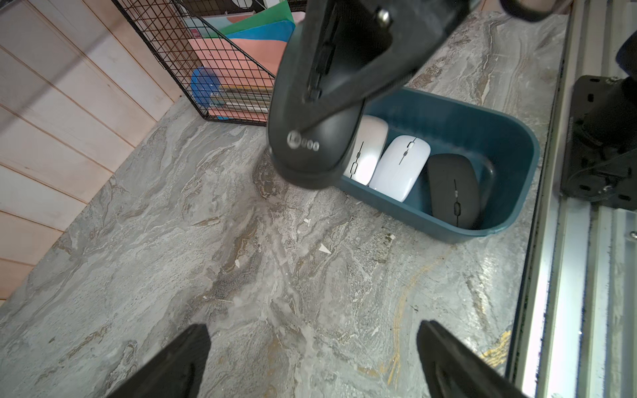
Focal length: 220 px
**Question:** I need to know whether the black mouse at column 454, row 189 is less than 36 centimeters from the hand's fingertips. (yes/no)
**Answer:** yes

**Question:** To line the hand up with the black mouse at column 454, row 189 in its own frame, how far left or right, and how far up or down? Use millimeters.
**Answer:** right: 180, down: 25

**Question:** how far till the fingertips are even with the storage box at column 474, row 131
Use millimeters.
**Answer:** 250

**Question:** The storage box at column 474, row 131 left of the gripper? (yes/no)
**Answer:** no

